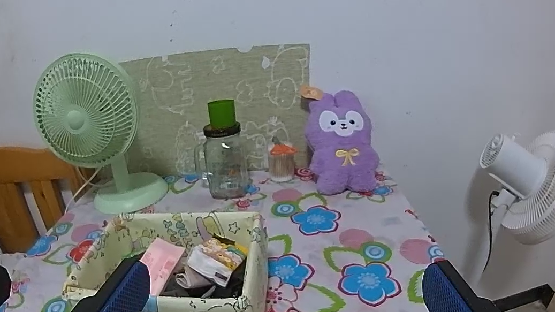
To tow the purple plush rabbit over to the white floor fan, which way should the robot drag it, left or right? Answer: right
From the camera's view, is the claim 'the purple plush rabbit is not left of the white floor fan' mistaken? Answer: yes
